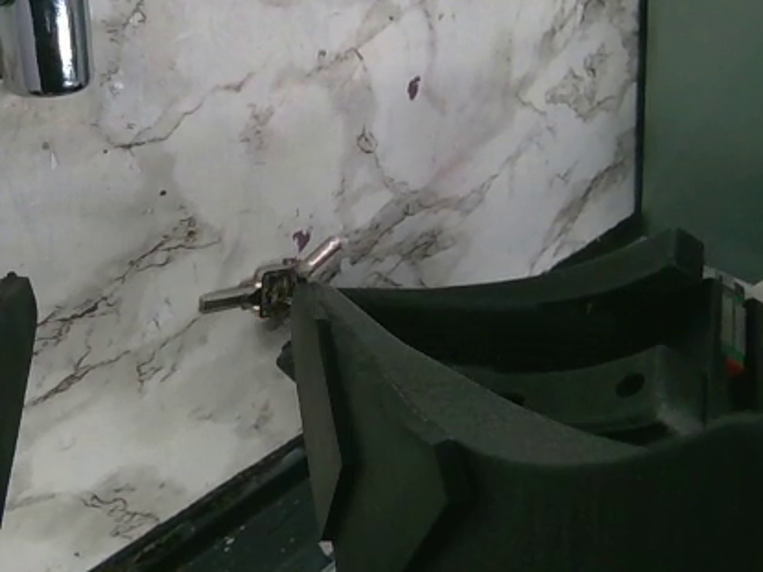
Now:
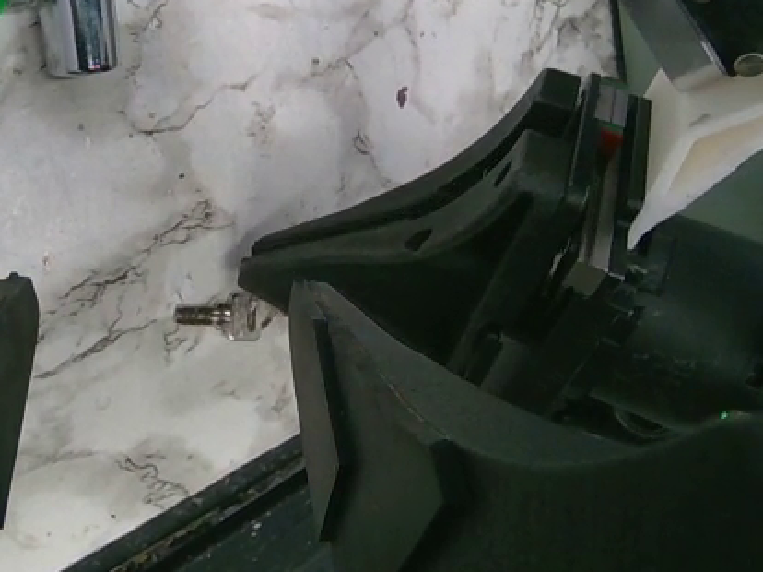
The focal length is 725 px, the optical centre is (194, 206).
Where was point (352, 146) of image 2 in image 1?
[356, 146]
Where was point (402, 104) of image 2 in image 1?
[413, 95]
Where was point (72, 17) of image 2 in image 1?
[33, 27]
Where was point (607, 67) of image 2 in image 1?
[628, 43]
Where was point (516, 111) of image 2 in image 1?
moved
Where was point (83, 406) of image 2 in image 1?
[45, 449]
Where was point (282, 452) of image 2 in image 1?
[261, 462]
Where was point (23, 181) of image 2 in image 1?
out of view
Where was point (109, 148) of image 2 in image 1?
[79, 167]
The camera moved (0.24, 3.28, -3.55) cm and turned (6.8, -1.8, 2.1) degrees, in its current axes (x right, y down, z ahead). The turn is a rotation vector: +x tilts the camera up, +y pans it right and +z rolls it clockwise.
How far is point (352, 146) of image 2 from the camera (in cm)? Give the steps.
Match in image 1: (356, 146)
Lens distortion: small
Corrected for the turn = (356, 146) rotated by (-6.8, 1.8, -2.1) degrees = (379, 226)
Disparity in y = 226 − 146 = 80 px
Pixels from centre = 226 − 206 = 20 px
Depth = (focal length × move down − pixels from centre × move ahead) / disparity = (725 × 3.28 − 20 × (-3.55)) / 80 = (2378 − (-71)) / 80 = 2449 / 80 = 30.6 cm
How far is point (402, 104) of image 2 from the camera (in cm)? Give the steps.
Match in image 1: (413, 95)
Lens distortion: small
Corrected for the turn = (413, 95) rotated by (-6.8, 1.8, -2.1) degrees = (433, 173)
Disparity in y = 173 − 104 = 69 px
Pixels from centre = 173 − 206 = -33 px
Depth = (focal length × move down − pixels from centre × move ahead) / disparity = (725 × 3.28 − (-33) × (-3.55)) / 69 = (2378 − 117.15) / 69 = 2260.85 / 69 = 32.8 cm
